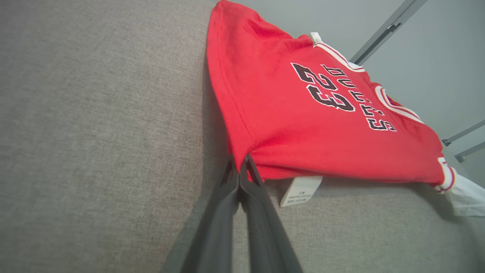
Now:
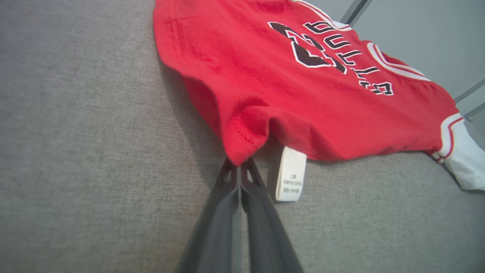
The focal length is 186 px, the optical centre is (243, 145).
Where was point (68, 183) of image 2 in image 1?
[172, 225]
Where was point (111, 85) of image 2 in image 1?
[195, 138]
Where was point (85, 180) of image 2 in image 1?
[183, 223]
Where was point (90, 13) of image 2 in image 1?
[169, 64]
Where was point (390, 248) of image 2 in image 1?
out of view
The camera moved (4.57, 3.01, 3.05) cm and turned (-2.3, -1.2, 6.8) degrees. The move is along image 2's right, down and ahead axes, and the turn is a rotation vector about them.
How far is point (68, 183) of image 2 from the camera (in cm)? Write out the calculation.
Match in image 1: (172, 225)
Lens distortion: too large to triangulate
Estimated depth ≈ 8.1 cm
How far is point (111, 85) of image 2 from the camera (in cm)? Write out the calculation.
Match in image 1: (195, 138)
Lens distortion: small
Without the rotation = (195, 138) rotated by (2.3, 1.2, -6.8) degrees = (198, 136)
Parallax in x = 198 - 111 = 87 px
Pixels from centre = 198 - 243 = -45 px
Depth = (focal length * move right - pixels from centre * move ahead) / parallax = (186 * 4.57 - (-45) * 3.05) / 87 = (850.02 - (-137.25)) / 87 = 987.27 / 87 = 11.3 cm
